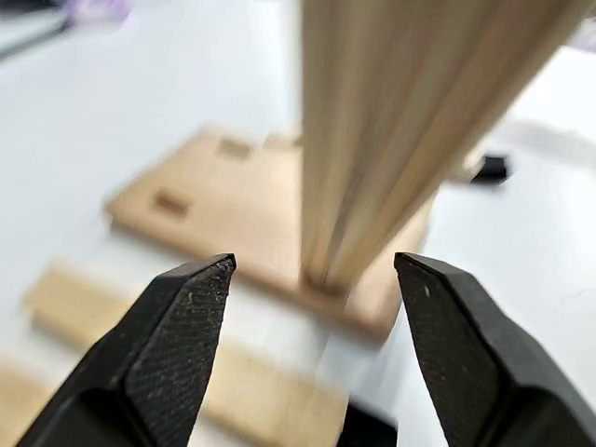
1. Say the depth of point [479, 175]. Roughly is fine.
The depth is 0.27 metres.
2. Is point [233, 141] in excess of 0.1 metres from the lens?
yes
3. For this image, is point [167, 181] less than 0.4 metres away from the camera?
yes
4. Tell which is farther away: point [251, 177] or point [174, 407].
Point [251, 177] is further.
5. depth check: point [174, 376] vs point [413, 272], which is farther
Point [413, 272] is further.
